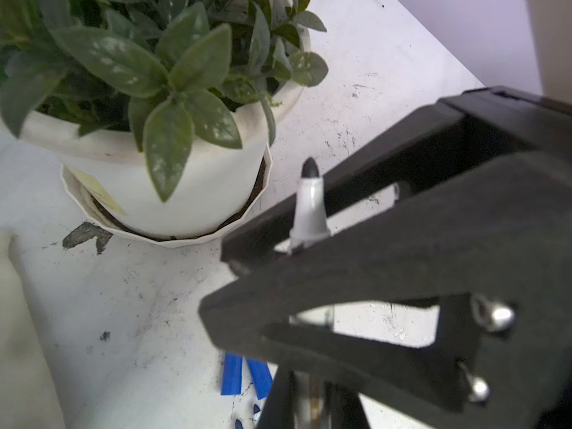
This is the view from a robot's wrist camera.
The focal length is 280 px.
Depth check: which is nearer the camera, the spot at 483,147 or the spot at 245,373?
The spot at 483,147 is closest.
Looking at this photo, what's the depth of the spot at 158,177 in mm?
The depth is 80 millimeters.
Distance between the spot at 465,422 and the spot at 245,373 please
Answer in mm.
About 181 millimeters, straight-line.
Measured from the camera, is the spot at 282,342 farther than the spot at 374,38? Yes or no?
no
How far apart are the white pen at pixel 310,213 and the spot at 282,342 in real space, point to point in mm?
About 32 millimeters, straight-line.
